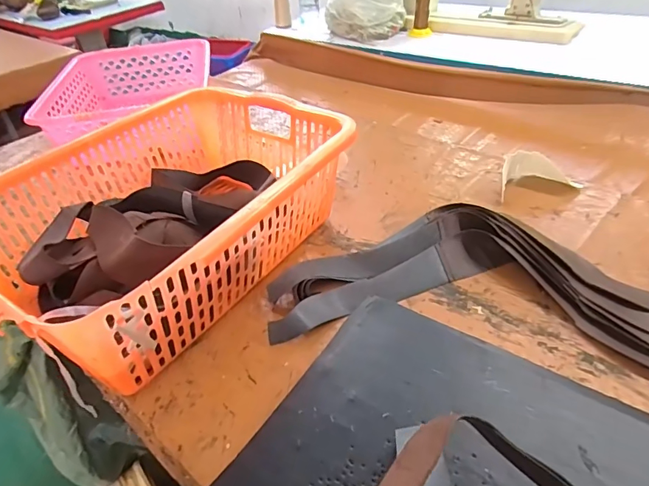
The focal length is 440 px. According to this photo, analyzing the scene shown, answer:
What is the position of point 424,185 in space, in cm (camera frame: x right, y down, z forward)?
(16.3, -9.4, 72.8)

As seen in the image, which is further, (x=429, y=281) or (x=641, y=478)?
(x=429, y=281)

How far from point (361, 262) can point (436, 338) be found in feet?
0.47

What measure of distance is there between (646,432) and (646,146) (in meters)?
0.62

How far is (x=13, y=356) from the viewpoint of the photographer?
2.164 feet

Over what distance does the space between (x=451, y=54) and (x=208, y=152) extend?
0.70 metres

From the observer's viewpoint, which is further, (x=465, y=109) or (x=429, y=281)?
(x=465, y=109)

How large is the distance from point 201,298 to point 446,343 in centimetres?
26.0

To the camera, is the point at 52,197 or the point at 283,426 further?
the point at 52,197

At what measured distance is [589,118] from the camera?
2.806 feet

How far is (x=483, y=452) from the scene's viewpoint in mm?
375

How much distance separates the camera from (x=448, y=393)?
1.370 ft

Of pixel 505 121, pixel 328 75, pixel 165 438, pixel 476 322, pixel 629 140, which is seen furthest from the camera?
pixel 328 75

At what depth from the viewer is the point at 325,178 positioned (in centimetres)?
58.5

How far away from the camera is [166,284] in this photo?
0.39 metres

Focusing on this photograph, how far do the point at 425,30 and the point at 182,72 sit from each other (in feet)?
2.11

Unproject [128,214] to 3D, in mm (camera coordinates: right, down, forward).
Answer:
(-243, -35, 535)

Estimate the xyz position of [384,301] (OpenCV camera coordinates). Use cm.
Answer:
(6.9, 6.9, 51.7)

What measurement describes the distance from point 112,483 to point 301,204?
29.28 inches

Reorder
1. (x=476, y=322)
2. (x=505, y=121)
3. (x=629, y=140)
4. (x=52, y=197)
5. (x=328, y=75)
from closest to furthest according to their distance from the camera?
(x=476, y=322)
(x=52, y=197)
(x=629, y=140)
(x=505, y=121)
(x=328, y=75)

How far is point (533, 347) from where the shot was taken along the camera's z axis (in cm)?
47.6

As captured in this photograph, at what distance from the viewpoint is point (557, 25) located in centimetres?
109.7

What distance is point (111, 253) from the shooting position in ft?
1.54
